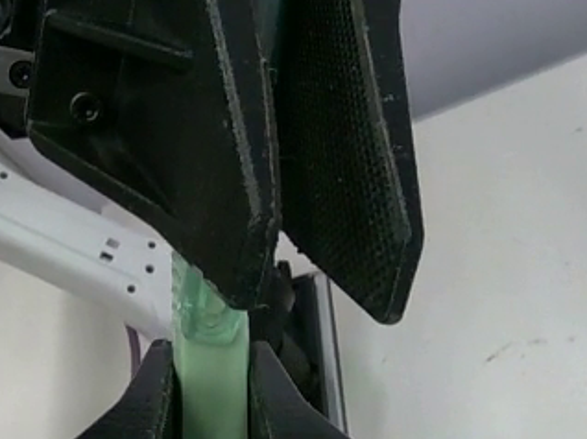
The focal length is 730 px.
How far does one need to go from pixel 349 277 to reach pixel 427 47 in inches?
25.03

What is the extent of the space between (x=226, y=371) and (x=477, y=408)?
434 mm

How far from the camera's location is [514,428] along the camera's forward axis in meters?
0.496

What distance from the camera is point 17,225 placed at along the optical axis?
436 mm

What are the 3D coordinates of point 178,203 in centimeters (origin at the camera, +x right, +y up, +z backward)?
(-1.8, 0.2, -10.9)

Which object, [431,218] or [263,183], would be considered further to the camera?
[431,218]

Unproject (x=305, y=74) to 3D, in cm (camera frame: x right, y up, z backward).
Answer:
(0.2, 2.2, -11.2)

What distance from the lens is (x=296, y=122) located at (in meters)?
0.113

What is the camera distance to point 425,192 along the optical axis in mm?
653

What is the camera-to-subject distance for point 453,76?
2.394ft

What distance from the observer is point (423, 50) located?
0.711 meters

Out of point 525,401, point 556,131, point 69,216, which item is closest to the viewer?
point 69,216

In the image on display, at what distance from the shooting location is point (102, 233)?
0.464 meters

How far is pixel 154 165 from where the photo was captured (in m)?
0.114

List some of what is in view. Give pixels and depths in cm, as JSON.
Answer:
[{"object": "green marker", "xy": [215, 384], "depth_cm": 11.7}]

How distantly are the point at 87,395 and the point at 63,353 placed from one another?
0.238ft

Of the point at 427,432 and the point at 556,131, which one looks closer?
the point at 427,432
